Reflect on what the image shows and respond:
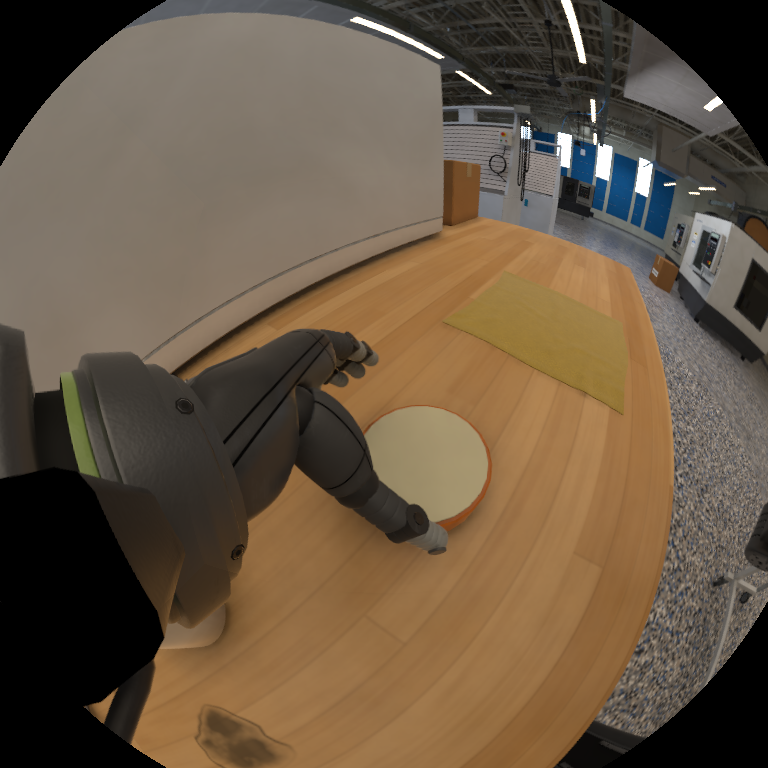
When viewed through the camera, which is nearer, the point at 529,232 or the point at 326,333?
the point at 326,333

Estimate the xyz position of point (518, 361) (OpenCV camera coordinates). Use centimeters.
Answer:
(17.1, -2.9, 30.8)

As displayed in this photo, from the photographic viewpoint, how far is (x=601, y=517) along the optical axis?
0.16 meters

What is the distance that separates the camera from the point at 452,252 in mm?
597

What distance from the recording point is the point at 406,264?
541 mm

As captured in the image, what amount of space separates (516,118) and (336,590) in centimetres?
330.6

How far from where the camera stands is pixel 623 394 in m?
0.25

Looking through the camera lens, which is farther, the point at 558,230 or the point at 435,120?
the point at 558,230

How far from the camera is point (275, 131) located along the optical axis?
0.24 meters

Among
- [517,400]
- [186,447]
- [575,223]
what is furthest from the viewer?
[575,223]

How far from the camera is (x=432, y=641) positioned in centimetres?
12.0

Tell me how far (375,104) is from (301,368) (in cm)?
59.8

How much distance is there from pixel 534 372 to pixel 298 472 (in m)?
0.29

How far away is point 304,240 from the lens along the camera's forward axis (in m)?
0.40

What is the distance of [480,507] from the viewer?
0.19 meters

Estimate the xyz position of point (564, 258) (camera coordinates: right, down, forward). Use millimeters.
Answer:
(551, -383, 618)

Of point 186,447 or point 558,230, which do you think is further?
point 558,230

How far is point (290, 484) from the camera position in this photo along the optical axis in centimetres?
21.5

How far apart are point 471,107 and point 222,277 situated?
3.21 meters

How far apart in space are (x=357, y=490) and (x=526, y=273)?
0.61 meters

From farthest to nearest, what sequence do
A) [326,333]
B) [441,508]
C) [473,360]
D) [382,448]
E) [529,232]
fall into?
[529,232] → [473,360] → [382,448] → [441,508] → [326,333]

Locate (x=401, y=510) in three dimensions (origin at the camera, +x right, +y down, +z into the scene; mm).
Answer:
(7, 49, 95)

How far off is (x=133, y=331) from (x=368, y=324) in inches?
13.61
